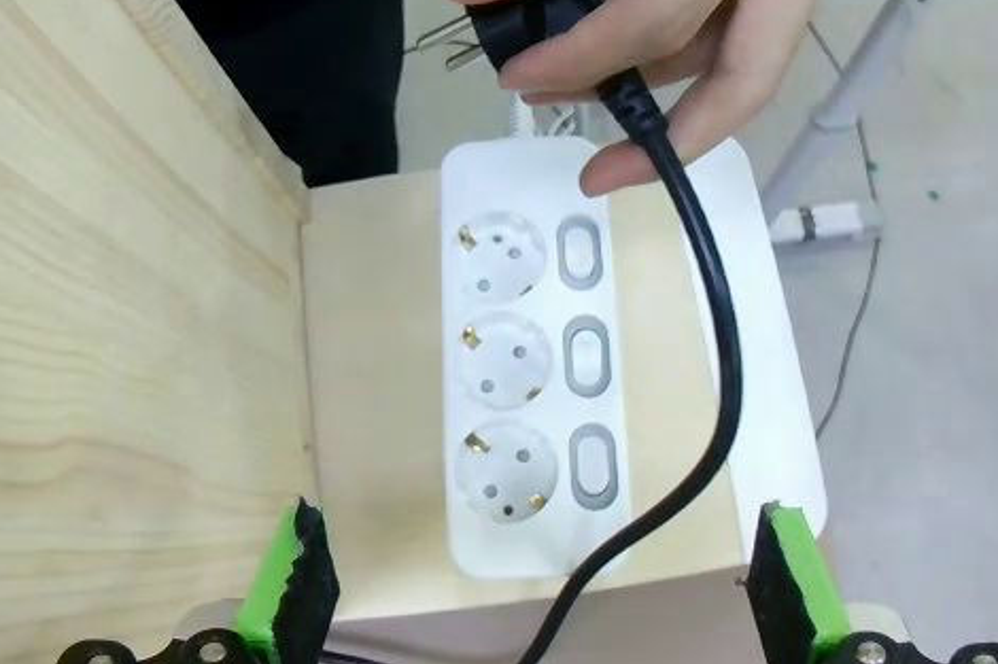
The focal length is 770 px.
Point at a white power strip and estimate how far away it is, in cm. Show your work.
Position in the image: (536, 421)
Opposite edges: (521, 140), (541, 574)
Span in the image = √((541 - 521)² + (574 - 140)²) = 434 px
True span ≈ 17.0 cm
Depth = focal length × true span / span in the image = 770 × 17.0 / 434 = 30.2 cm
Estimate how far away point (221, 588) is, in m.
0.200
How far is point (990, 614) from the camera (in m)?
1.137
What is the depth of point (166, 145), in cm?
20.6
